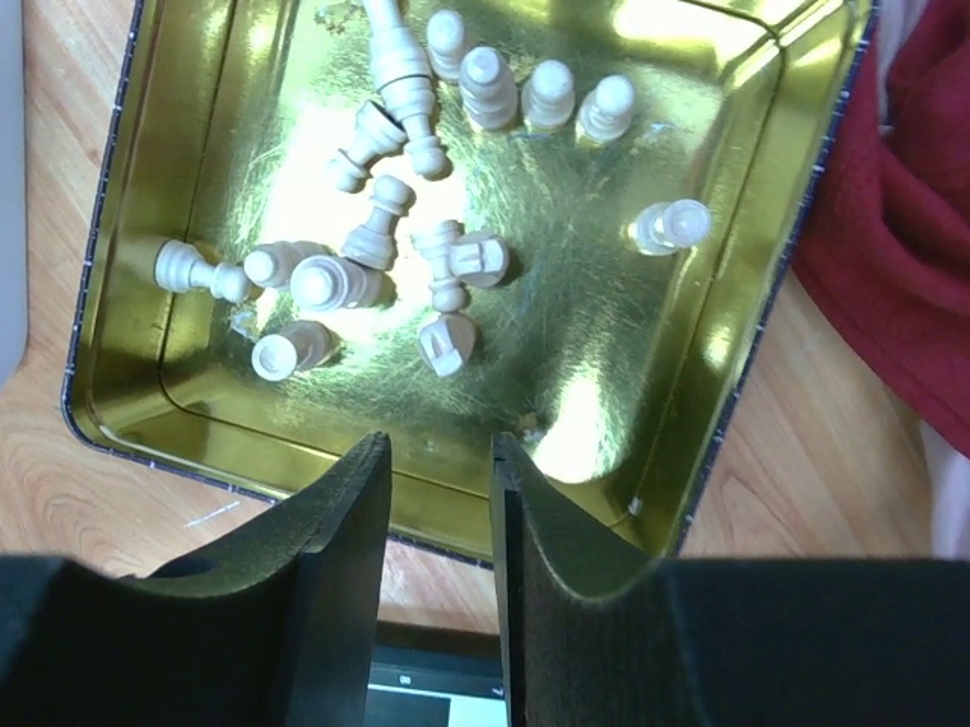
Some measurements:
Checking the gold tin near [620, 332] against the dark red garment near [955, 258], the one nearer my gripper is the gold tin.
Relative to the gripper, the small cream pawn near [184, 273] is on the left.
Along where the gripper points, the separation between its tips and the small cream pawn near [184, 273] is 7.0 cm.
